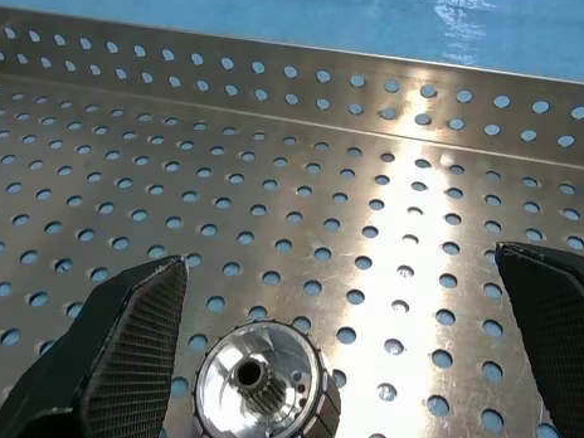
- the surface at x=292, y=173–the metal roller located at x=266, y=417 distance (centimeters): 11
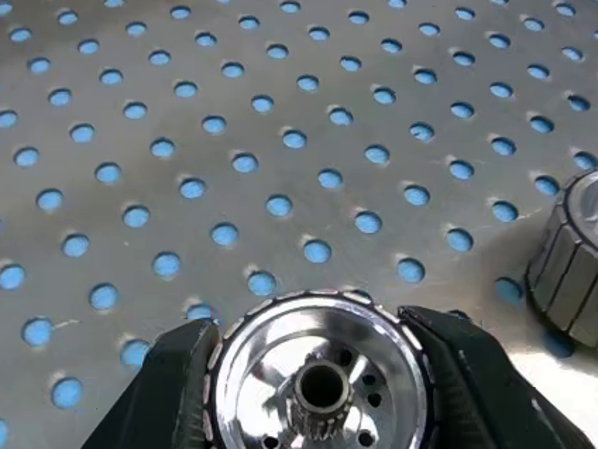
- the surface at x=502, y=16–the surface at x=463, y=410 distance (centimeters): 15
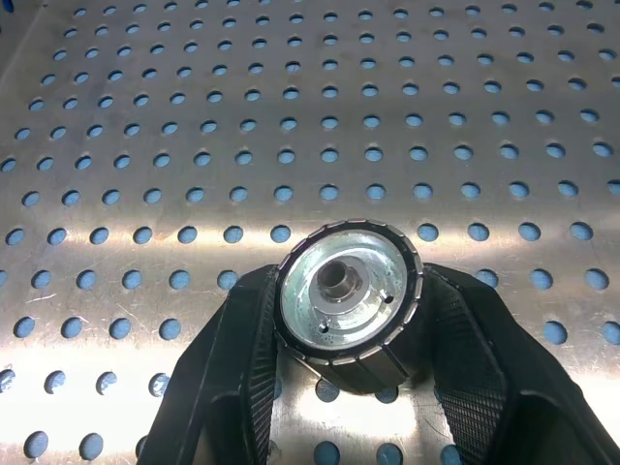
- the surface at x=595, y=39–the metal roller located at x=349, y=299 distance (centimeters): 16
